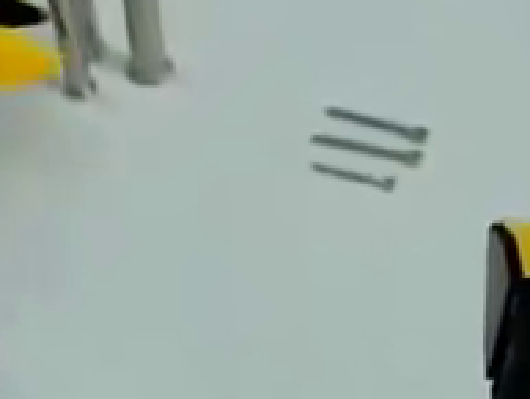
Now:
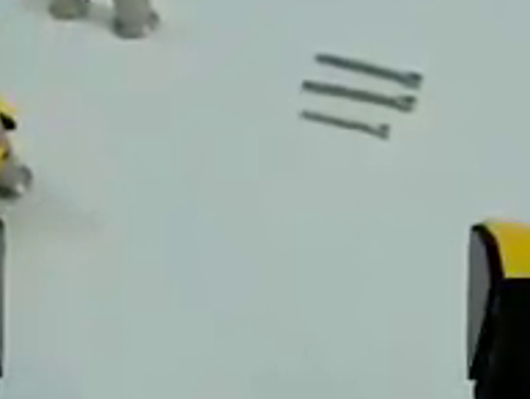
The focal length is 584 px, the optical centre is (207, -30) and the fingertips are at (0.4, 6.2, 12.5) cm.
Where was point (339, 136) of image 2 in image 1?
[347, 189]
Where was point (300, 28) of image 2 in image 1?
[307, 75]
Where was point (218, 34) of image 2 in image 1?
[229, 80]
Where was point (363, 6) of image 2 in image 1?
[372, 59]
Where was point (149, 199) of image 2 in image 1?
[160, 244]
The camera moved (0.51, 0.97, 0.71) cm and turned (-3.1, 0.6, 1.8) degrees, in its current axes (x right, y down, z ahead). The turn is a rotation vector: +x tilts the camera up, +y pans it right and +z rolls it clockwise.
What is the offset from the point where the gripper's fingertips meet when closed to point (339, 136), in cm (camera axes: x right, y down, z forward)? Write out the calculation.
Same point in image 1: (347, 189)
Lens distortion: too large to triangulate
Estimated depth ~ 23.0 cm
Right of the camera ~ 5.5 cm
Down from the camera ~ 6.9 cm
Offset = (right, down, depth) - fingertips = (5.5, 6.9, 23.0) - (0.4, 6.2, 12.5) = (5.1, 0.7, 10.5) cm
Between the fingers? no
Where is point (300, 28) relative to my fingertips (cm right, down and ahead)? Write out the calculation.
Same point in image 1: (307, 75)
Lens distortion: too large to triangulate
Estimated depth ~ 30.2 cm
Right of the camera = (x - centre x) * depth / focal length = (300 - 207) * 30.2 / 584 = 4.8 cm
Down from the camera = (y - centre y) * depth / focal length = (28 - (-30)) * 30.2 / 584 = 3.0 cm
Offset = (right, down, depth) - fingertips = (4.8, 3.0, 30.2) - (0.4, 6.2, 12.5) = (4.4, -3.2, 17.7) cm
Between the fingers? no
